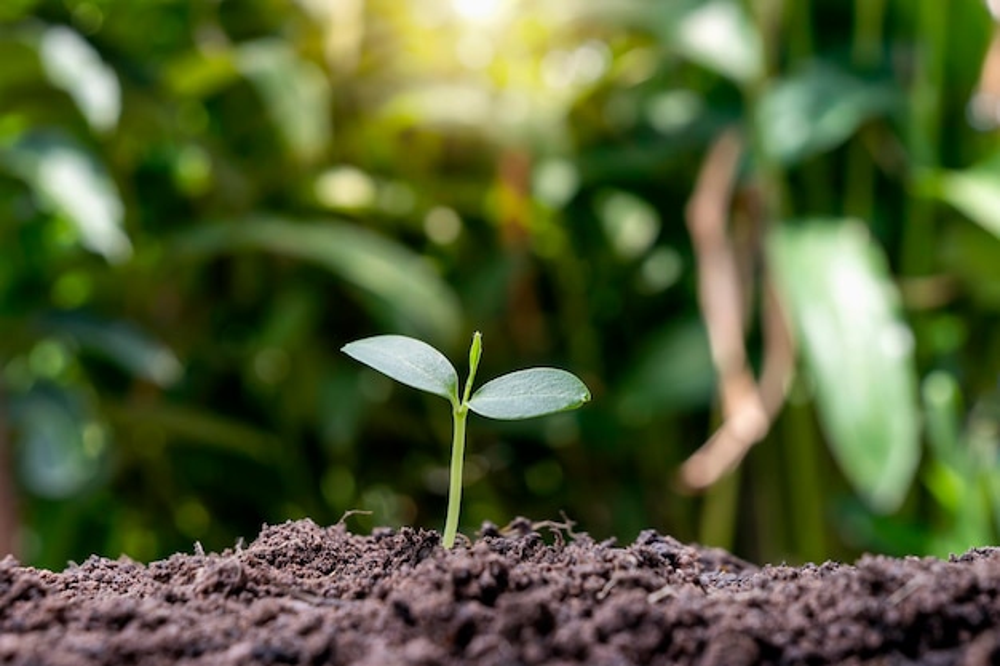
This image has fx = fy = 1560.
Q: What does the young sprout measure across?
A: Approximately 5.2 cm
Q: The green stem located at (460, 444) or the broad green leaf located at (852, 352): which one is nearer the camera?
A: The green stem
Q: How broad is the broad green leaf located at (852, 352)?
A: Approximately 4.9 cm
